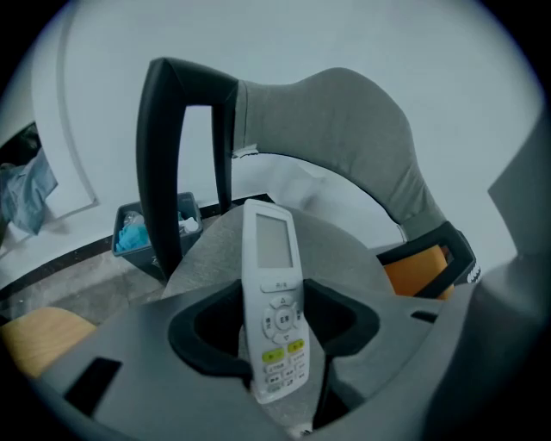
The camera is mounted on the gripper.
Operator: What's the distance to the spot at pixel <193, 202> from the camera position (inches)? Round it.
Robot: Maybe 15 inches.
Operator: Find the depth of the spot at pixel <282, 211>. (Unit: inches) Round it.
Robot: That's 4 inches.
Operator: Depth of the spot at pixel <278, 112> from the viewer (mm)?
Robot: Looks like 186 millimetres.
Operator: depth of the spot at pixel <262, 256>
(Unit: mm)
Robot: Approximately 92 millimetres.
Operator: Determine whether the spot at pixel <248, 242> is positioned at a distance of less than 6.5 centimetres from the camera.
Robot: No.
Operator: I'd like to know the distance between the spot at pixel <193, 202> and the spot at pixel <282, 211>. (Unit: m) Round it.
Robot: It's about 0.39 metres.
